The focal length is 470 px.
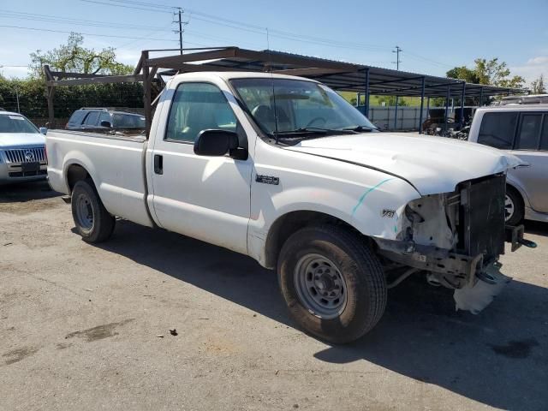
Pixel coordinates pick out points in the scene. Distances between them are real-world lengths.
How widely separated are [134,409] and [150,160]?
2709 millimetres

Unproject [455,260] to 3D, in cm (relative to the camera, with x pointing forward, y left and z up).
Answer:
(316, -122, -37)

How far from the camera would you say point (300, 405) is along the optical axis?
2953mm

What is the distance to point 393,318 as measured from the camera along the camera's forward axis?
4.19 meters

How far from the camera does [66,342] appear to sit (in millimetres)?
3738

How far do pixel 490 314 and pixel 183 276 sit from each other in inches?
123

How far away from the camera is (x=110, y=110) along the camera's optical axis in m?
14.2

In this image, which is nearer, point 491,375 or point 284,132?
point 491,375

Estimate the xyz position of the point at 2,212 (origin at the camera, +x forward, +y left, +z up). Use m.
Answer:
(8.51, 4.92, -0.13)

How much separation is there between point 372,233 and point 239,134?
5.16ft

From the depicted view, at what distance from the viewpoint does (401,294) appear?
4715 mm

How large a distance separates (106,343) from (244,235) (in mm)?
1409

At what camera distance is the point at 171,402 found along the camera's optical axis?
2.99 metres

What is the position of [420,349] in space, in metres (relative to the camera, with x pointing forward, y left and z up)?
(3.64, -1.14, -1.12)

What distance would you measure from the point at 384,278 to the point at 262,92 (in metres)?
2.11

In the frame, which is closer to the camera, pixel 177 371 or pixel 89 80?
pixel 177 371

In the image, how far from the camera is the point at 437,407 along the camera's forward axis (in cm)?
294

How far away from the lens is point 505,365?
11.2ft

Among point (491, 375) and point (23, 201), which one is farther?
point (23, 201)

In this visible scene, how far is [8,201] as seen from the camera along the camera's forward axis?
9.54 metres

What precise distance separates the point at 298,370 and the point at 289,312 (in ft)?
2.21

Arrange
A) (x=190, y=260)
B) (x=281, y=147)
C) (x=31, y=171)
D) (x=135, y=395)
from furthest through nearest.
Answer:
1. (x=31, y=171)
2. (x=190, y=260)
3. (x=281, y=147)
4. (x=135, y=395)

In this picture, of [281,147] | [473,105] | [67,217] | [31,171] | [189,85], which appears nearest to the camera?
[281,147]
